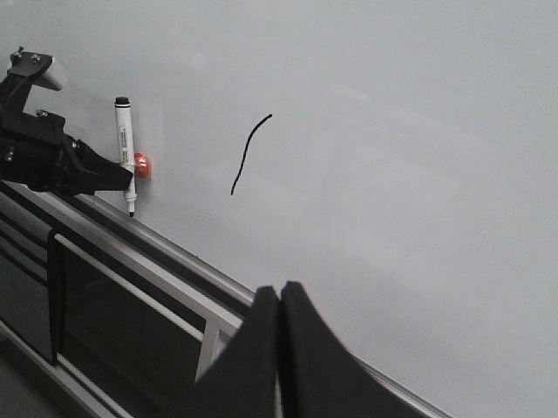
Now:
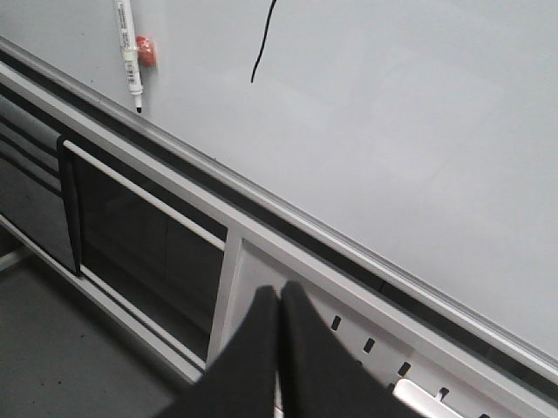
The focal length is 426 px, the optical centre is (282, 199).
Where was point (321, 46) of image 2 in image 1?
[289, 172]
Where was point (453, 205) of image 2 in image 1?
[401, 305]
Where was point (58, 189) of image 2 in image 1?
[44, 278]
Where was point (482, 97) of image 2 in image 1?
[415, 219]
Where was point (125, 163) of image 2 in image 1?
[112, 257]
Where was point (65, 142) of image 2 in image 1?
[56, 235]
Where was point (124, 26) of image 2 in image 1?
[124, 146]
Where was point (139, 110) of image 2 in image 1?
[131, 214]
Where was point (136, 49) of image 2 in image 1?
[133, 164]
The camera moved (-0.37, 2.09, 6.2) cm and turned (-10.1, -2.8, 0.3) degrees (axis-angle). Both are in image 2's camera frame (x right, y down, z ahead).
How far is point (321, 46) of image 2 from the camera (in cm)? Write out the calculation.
Match in image 1: (289, 172)
Lens distortion: small
With the camera's turn undone = (289, 172) rotated by (10.1, 2.8, -0.3) degrees = (310, 95)
Disparity in y = 95 - 46 = 49 px
Pixels from centre = 95 - 199 = -104 px
Depth = (focal length * move down - pixels from centre * move ahead) / disparity = (426 * 2.09 - (-104) * 6.2) / 49 = (890.34 - (-644.8)) / 49 = 1535.14 / 49 = 31.3 cm
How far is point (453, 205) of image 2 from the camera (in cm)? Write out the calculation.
Match in image 1: (401, 305)
Lens distortion: small
With the camera's turn undone = (401, 305) rotated by (10.1, 2.8, -0.3) degrees = (421, 228)
Disparity in x = 421 - 453 = -32 px
Pixels from centre = 421 - 282 = 139 px
Depth = (focal length * move right - pixels from centre * move ahead) / disparity = (426 * (-0.37) - 139 * 6.2) / (-32) = (-157.62 - 861.8) / (-32) = -1019.42 / (-32) = 31.9 cm
